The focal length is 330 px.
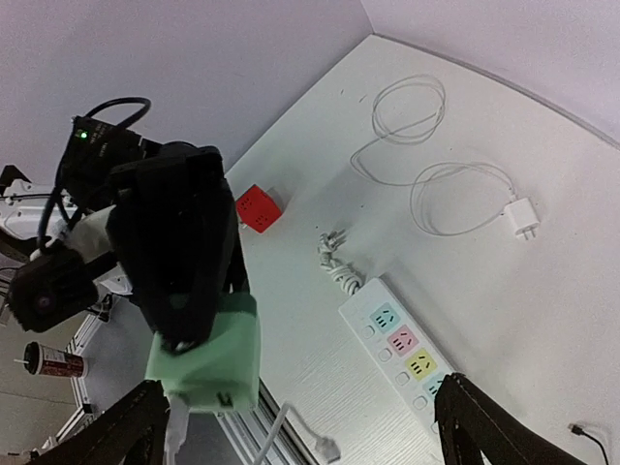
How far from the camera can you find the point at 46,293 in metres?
0.15

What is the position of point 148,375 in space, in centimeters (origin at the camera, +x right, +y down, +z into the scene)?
(-5.6, 5.2, 10.5)

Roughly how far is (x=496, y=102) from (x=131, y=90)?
688 mm

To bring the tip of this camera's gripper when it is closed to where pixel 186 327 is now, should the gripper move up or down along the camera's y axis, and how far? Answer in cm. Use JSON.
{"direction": "up", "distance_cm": 1.8}

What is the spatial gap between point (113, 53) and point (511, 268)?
0.74 m

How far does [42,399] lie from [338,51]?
6.970 ft

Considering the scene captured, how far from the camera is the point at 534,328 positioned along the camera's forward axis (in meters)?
0.37

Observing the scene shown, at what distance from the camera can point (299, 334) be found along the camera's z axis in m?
0.54

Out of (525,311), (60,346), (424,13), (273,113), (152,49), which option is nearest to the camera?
(525,311)

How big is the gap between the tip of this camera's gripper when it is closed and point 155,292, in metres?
0.07

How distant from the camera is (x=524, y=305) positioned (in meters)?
0.38

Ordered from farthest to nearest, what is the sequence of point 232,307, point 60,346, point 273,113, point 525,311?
point 60,346 → point 273,113 → point 525,311 → point 232,307

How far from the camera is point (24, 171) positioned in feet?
1.60

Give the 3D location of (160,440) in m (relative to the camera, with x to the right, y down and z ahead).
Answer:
(-0.047, 0.068, 0.088)

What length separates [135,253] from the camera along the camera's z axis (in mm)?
133

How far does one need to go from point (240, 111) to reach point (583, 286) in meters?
0.73

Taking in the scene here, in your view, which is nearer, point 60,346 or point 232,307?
point 232,307

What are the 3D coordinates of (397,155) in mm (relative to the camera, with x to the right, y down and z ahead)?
(171, -141, 576)

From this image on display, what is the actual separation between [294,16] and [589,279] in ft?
2.45

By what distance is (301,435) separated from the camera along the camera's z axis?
1.515 feet

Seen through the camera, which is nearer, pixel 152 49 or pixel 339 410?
pixel 339 410

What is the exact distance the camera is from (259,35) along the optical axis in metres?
0.62

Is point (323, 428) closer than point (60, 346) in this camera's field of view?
Yes

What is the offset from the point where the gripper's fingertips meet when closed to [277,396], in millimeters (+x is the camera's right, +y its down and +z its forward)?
(-42, 219, 414)

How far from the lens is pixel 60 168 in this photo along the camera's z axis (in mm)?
199

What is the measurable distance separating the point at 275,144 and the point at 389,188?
30.4 cm

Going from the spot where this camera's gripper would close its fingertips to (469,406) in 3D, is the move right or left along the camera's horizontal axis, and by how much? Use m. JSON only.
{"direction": "right", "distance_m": 0.047}
